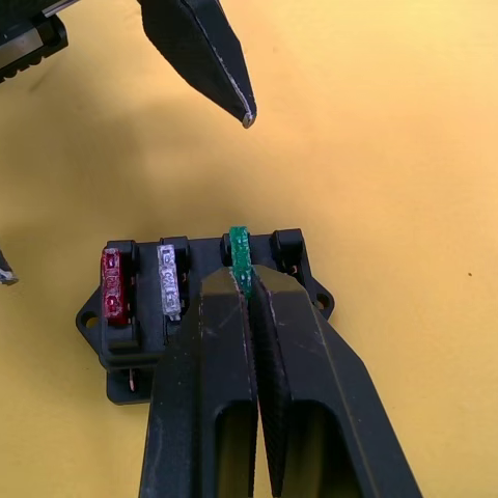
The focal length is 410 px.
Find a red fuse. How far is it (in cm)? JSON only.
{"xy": [115, 303], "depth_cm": 11.8}
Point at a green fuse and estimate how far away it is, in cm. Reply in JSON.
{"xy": [242, 267], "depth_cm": 10.2}
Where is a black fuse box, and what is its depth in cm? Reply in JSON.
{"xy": [129, 350], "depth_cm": 11.8}
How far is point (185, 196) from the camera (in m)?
0.160
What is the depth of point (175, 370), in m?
0.065
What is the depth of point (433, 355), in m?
0.131
